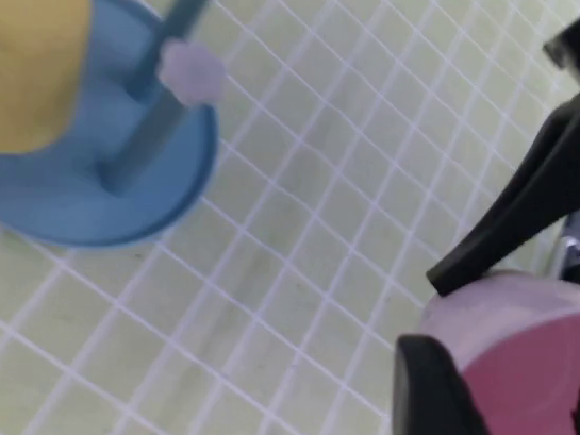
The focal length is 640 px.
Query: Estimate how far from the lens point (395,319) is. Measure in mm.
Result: 487
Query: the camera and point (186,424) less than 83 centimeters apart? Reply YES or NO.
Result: YES.
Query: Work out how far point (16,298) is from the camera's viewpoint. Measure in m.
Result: 0.352
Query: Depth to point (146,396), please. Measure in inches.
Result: 14.7
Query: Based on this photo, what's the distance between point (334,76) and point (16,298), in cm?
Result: 30.6
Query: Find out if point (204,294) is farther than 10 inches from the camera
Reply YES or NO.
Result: YES.
